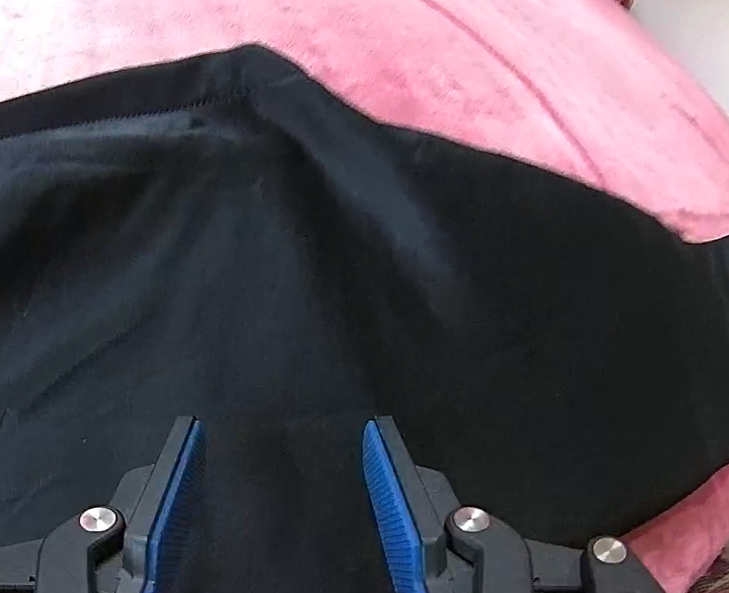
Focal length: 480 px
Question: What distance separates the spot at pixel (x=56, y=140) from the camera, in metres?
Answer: 0.175

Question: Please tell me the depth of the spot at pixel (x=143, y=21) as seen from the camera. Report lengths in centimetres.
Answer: 25.9

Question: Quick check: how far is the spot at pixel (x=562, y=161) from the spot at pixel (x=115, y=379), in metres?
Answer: 0.340

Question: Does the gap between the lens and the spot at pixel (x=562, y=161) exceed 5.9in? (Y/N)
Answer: Y

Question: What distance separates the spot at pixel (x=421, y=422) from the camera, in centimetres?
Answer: 17.9

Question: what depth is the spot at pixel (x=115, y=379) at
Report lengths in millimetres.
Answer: 145

